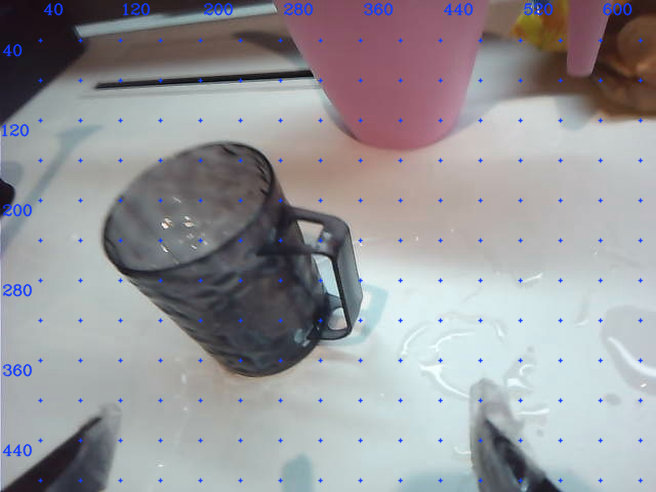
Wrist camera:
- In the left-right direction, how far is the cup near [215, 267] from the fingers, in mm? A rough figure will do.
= 38 to the left
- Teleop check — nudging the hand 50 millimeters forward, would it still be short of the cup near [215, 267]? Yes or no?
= yes
